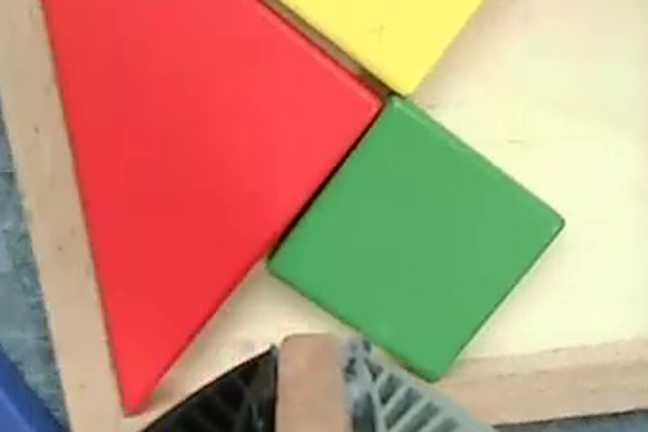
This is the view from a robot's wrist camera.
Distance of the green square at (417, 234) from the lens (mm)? About 141mm
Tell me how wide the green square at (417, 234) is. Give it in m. About 0.036m
